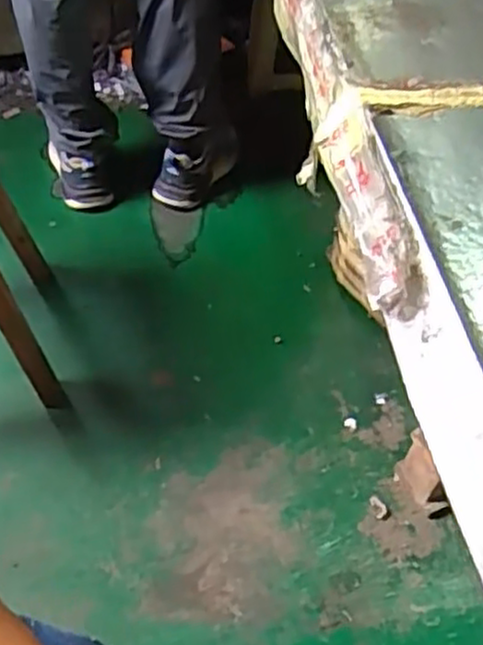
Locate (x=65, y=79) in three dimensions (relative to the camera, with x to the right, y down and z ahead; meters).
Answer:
(-0.309, -0.427, 1.299)

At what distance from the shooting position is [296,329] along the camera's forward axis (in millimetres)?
1340

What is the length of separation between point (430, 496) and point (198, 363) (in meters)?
0.453

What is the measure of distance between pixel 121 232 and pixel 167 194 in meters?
0.126

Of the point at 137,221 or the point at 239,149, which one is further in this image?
the point at 239,149

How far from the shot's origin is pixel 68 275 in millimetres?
1367

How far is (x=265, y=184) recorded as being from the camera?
62.10 inches

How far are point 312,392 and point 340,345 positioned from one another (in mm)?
128

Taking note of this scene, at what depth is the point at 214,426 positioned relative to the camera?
1.201 metres

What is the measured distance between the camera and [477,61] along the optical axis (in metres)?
0.681

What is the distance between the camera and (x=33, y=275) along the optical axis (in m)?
1.308

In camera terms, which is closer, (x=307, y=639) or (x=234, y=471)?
(x=307, y=639)

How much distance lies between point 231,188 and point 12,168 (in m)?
0.472

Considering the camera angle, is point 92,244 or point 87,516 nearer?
point 87,516

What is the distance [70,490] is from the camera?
1.095 m

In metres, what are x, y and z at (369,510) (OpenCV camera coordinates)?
(0.194, 0.285, 1.125)

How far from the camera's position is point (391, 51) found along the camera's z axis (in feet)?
2.182

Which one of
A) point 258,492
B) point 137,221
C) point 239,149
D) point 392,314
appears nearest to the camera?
point 392,314

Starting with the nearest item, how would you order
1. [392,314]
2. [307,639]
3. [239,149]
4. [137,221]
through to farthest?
[392,314], [307,639], [137,221], [239,149]

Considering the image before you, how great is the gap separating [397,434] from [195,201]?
0.635 meters

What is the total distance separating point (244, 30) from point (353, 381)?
0.996 meters

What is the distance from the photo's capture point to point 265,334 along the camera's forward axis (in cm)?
132.2

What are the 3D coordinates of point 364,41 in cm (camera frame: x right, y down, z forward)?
(11.3, -25.8, 67.4)
